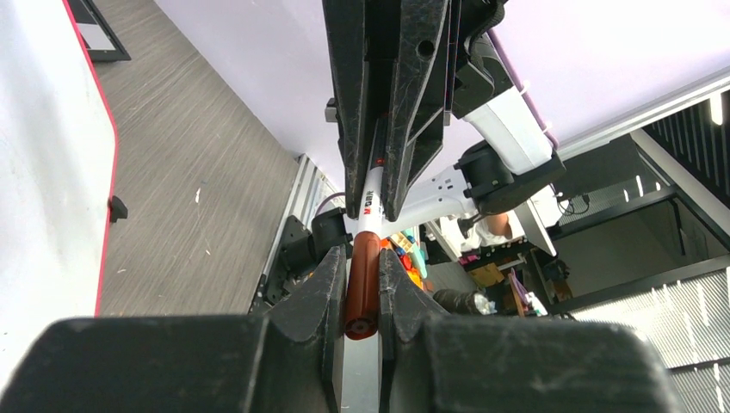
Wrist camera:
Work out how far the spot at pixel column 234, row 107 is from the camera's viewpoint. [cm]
72.6 cm
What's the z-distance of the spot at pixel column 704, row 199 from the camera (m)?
3.880 m
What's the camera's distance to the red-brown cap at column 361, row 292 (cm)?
9.4 cm
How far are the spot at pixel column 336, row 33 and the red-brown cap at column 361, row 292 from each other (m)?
0.136 m
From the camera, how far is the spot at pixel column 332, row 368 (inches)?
2.6 in
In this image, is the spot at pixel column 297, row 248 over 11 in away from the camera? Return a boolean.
true
